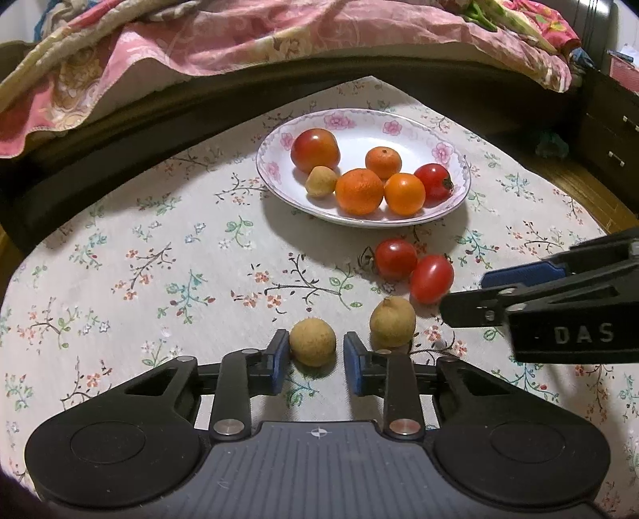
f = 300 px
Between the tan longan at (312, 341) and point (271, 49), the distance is 0.285 m.
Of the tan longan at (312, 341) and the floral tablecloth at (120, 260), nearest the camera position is the tan longan.
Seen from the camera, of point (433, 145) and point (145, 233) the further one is point (433, 145).
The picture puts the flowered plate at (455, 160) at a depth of 0.239 m.
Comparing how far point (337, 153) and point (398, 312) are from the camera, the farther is point (337, 153).
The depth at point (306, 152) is 0.233 m.
